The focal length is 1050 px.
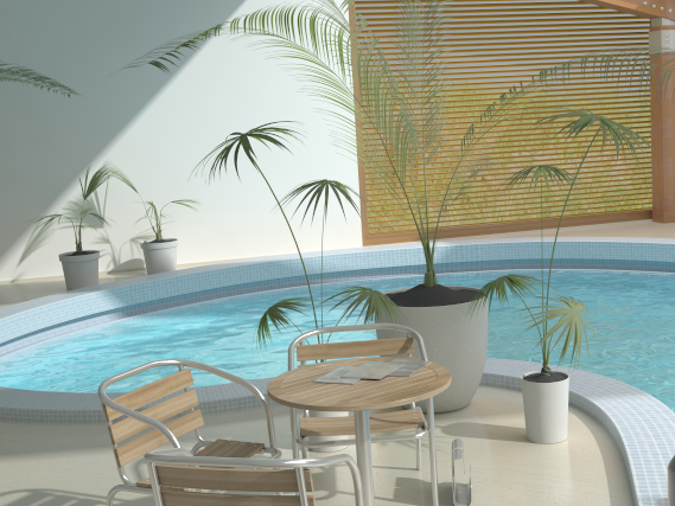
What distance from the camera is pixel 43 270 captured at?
1205cm

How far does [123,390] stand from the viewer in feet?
26.1

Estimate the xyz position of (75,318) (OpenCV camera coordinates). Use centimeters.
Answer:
(-249, 62, 1023)

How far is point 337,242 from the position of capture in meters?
12.8

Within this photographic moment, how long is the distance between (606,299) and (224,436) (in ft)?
17.8

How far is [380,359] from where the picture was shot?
169 inches

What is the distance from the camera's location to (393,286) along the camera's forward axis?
458 inches

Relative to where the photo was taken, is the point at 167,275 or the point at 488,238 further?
the point at 488,238

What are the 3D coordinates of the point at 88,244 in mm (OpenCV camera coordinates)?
(-2804, -91, 12133)

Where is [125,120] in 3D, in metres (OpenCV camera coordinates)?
(-2.38, -1.49, 12.06)

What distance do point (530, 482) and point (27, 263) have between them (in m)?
8.48

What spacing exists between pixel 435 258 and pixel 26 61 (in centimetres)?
502

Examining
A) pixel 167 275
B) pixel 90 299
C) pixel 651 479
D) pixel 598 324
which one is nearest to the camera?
pixel 651 479

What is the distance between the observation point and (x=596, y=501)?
4.48m

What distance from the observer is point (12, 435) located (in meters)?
6.12

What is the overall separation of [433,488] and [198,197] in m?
8.24

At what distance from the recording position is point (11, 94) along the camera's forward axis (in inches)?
463

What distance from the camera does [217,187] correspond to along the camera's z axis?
1239 centimetres

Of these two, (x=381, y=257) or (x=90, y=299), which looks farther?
(x=381, y=257)

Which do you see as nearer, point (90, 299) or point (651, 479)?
point (651, 479)

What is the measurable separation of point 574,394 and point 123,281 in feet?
20.5

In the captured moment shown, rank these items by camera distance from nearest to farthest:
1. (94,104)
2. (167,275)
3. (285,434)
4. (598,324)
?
(285,434) < (598,324) < (167,275) < (94,104)

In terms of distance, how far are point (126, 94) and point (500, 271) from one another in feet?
15.4
